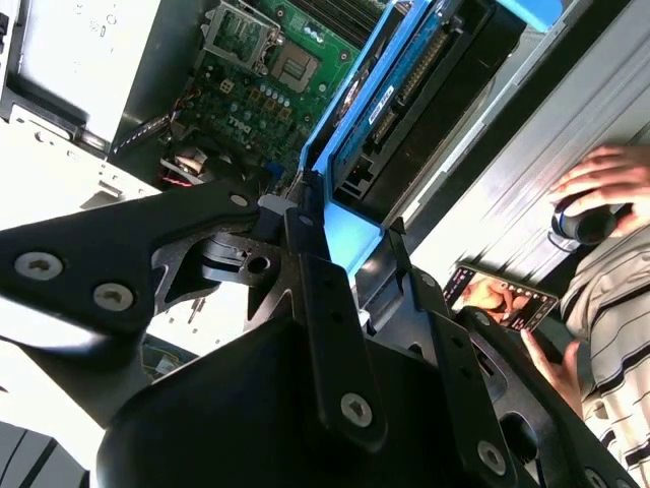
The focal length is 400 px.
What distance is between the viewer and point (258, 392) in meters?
0.066

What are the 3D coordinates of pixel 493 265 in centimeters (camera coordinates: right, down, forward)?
(23.3, 3.3, 55.1)

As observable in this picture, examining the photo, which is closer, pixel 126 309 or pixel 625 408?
pixel 126 309

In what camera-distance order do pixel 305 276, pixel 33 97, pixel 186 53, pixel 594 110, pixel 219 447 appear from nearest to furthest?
pixel 219 447, pixel 305 276, pixel 33 97, pixel 186 53, pixel 594 110

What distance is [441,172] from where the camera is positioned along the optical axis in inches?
12.28

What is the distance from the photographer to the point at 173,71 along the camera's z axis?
375 millimetres

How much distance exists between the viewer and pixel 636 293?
67.3 cm

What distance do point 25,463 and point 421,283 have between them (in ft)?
4.319

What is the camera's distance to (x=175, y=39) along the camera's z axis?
0.338m

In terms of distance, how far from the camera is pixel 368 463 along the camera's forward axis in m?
0.062

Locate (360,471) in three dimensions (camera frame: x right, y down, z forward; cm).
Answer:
(0.6, 3.5, 6.2)

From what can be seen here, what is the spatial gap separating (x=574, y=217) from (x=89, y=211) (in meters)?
0.516

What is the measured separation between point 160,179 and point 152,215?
10.60 inches

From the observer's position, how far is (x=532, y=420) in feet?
0.314

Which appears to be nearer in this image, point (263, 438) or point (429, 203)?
point (263, 438)

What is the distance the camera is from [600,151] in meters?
0.452

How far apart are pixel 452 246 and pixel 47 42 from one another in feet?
1.553

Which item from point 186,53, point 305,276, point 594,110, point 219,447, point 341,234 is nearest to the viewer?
point 219,447

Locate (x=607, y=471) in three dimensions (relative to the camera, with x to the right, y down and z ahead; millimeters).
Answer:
(59, 48, 83)

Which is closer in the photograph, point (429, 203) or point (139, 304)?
point (139, 304)

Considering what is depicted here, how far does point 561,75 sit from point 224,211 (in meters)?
0.271

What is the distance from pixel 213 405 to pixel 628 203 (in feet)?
1.823

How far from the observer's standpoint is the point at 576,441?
0.087m
